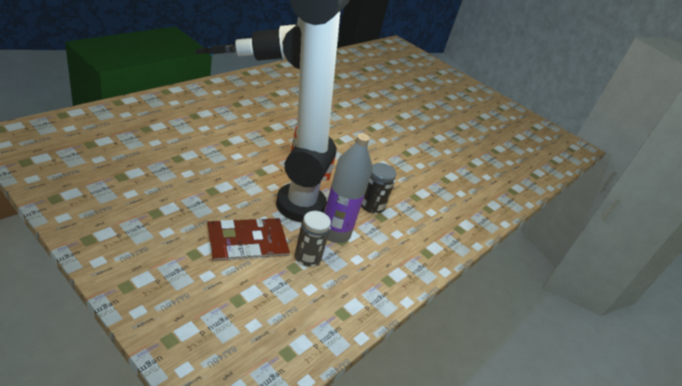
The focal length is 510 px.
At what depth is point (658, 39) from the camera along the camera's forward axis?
2154mm

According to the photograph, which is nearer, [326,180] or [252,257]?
[252,257]

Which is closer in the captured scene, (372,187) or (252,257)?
(252,257)

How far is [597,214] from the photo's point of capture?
7.019 feet

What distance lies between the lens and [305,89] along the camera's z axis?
1.191 meters

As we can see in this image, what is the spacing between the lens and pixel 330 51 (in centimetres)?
113.9

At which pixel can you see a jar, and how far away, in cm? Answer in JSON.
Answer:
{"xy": [312, 239], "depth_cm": 121.1}

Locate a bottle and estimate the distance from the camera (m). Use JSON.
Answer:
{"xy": [348, 190], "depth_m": 1.252}

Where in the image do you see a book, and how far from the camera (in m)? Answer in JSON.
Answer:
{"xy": [247, 239], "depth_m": 1.290}

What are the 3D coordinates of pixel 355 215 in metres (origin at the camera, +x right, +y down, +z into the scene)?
(0.038, 0.059, 1.324)

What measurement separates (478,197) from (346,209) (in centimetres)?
57.8

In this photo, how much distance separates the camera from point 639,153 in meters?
1.950

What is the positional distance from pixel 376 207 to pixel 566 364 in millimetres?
1245

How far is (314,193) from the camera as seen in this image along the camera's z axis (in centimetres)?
137.8

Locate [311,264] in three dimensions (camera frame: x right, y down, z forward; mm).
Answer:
(-72, 175, 1265)

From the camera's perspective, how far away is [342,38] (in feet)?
9.305

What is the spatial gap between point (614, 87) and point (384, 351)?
4.838 ft

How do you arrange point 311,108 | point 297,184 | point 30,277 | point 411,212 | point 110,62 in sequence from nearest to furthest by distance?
1. point 311,108
2. point 297,184
3. point 411,212
4. point 30,277
5. point 110,62

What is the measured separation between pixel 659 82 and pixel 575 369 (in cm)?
120.1

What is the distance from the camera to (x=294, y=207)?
138.3cm
